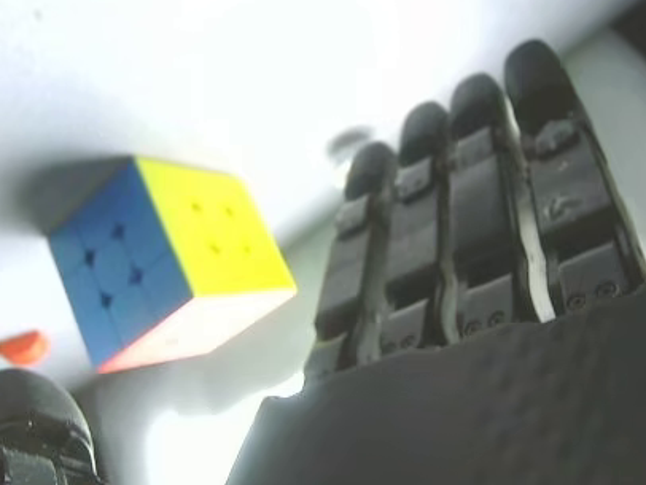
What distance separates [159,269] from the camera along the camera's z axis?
0.288 metres

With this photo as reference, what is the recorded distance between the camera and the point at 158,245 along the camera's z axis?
290mm

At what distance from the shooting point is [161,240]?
289mm

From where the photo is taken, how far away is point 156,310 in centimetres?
28.8
